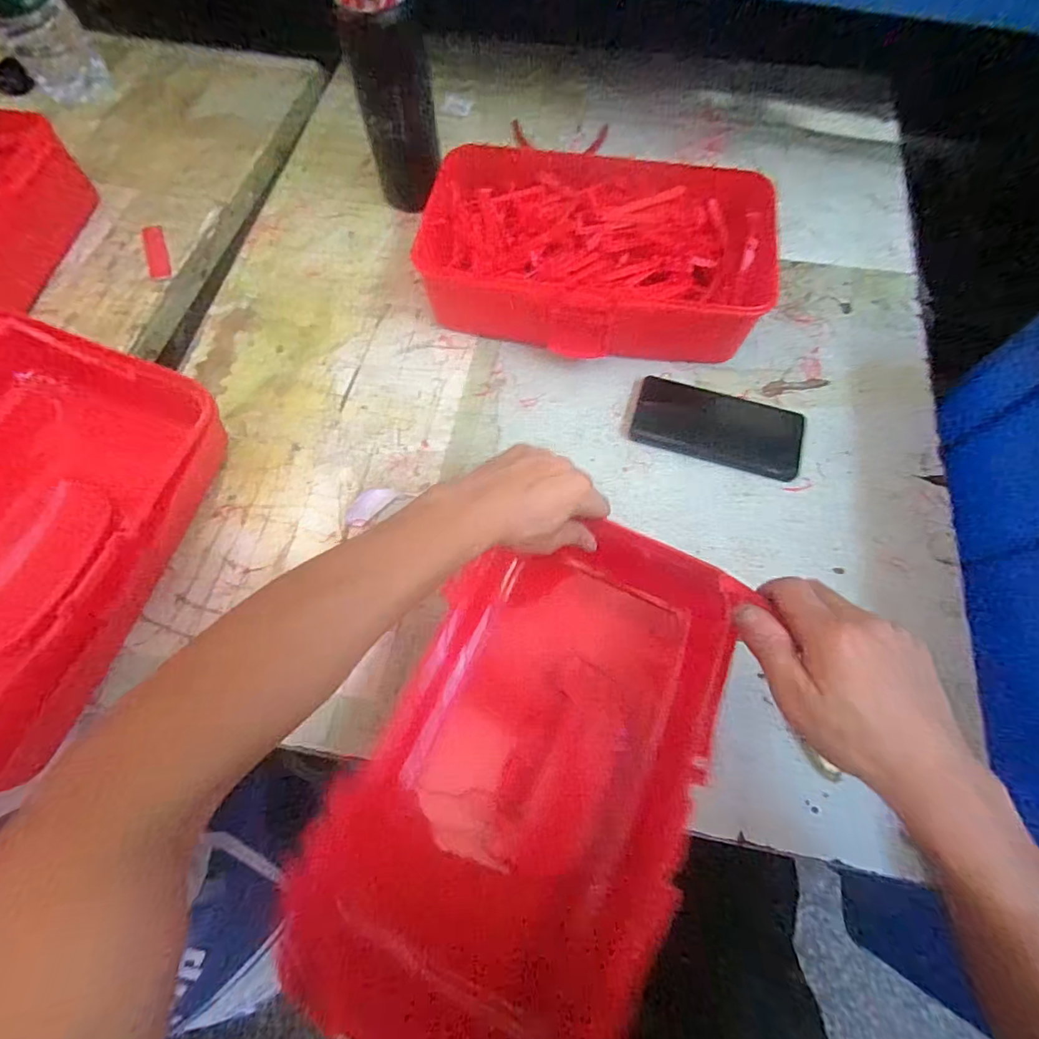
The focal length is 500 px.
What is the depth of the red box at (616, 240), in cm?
54.1
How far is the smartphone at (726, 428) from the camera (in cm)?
51.1
